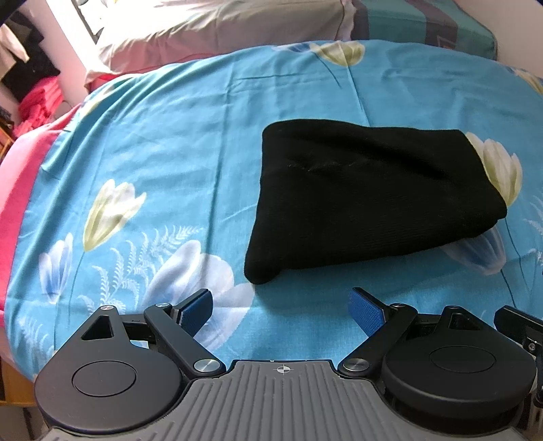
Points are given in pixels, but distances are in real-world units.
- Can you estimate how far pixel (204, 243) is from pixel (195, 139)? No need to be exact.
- About 7 inches
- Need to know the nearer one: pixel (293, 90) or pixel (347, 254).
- Pixel (347, 254)
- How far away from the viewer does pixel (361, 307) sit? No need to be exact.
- About 5 inches
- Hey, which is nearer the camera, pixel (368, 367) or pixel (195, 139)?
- Pixel (368, 367)
